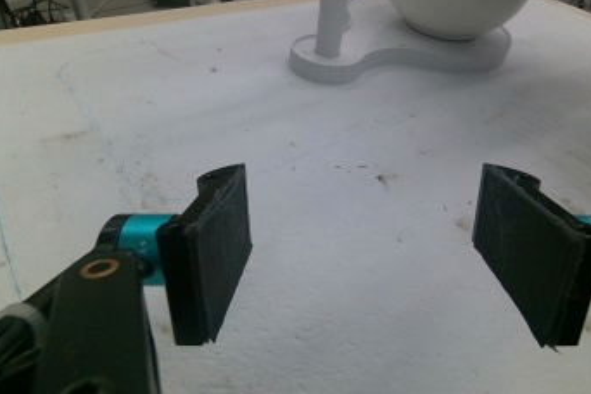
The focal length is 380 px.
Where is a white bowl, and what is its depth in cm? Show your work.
Pixel: (453, 9)
Edge pixels: (396, 9), (519, 9)
Size in the image = 519 - 396 = 123 px
Actual size ≈ 10.3 cm
Distance = focal length * actual size / size in the image = 380 * 10.3 / 123 = 31.8 cm
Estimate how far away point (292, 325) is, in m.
0.145
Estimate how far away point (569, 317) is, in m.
0.074
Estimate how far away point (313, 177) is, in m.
0.209
